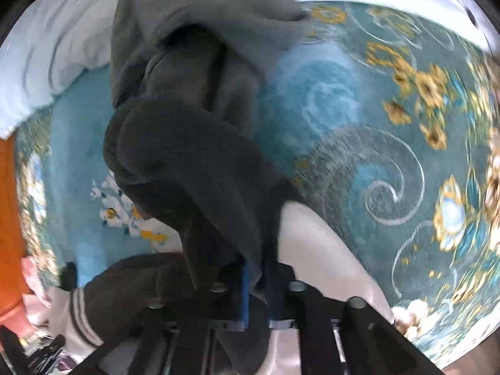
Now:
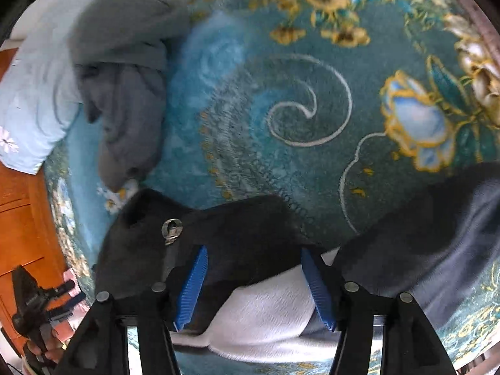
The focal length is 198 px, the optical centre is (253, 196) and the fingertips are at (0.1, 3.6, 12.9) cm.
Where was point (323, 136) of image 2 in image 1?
[398, 217]
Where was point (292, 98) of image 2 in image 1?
[388, 180]
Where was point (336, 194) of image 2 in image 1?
[392, 261]
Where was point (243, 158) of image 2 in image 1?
[333, 221]
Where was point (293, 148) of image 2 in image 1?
[376, 223]
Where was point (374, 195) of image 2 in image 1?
[412, 263]
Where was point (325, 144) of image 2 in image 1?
[398, 225]
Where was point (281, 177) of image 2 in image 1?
[360, 244]
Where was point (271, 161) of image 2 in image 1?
[357, 230]
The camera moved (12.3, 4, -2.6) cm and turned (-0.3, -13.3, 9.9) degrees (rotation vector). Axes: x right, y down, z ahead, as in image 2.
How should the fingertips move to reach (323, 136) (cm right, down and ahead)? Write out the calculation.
Match in image 1: (398, 217)
Lens distortion: too large to triangulate
Estimated depth: about 14.6 cm
Right of the camera: about 5.6 cm
Down from the camera: about -4.8 cm
Offset = (right, down, depth) - fingertips = (5.6, -4.8, 14.6) - (0.1, 3.6, 12.9) = (5.5, -8.4, 1.7) cm
Between the fingers? no
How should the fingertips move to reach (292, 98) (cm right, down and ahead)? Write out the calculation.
Match in image 1: (388, 180)
Lens distortion: too large to triangulate
Estimated depth: about 14.8 cm
Right of the camera: about 3.3 cm
Down from the camera: about -8.2 cm
Offset = (right, down, depth) - fingertips = (3.3, -8.2, 14.8) - (0.1, 3.6, 12.9) = (3.2, -11.8, 1.9) cm
Between the fingers? no
